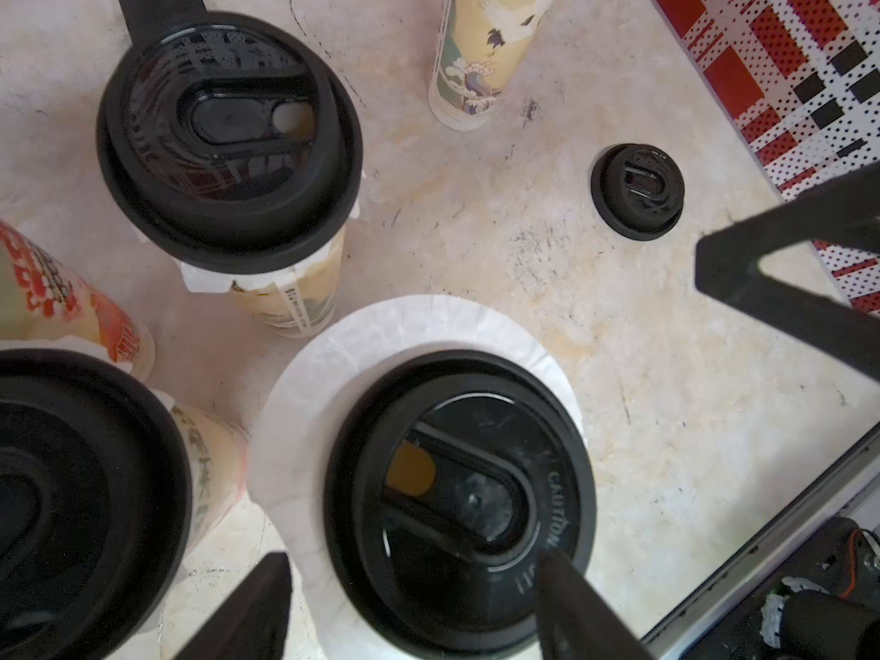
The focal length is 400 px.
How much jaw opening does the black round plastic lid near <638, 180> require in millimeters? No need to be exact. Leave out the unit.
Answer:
85
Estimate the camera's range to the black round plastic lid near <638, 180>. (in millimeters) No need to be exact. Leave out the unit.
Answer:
365
